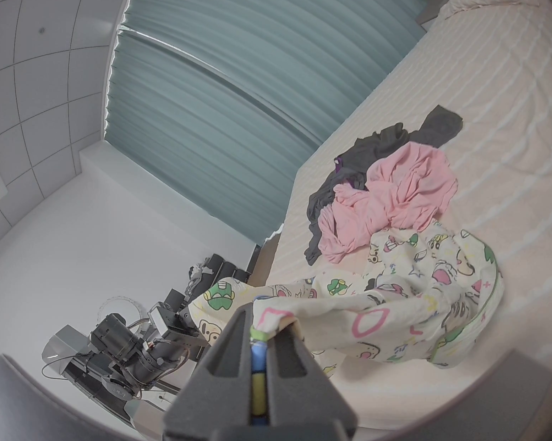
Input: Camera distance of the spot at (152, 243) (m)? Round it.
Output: roughly 2.04 m
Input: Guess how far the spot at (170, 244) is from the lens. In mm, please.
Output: roughly 2188 mm
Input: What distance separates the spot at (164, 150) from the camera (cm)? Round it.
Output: roughly 186 cm
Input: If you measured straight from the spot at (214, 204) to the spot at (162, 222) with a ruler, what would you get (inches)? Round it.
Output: roughly 28 in
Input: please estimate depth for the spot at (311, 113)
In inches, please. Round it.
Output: roughly 55 in
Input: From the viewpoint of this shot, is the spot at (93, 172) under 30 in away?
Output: nope
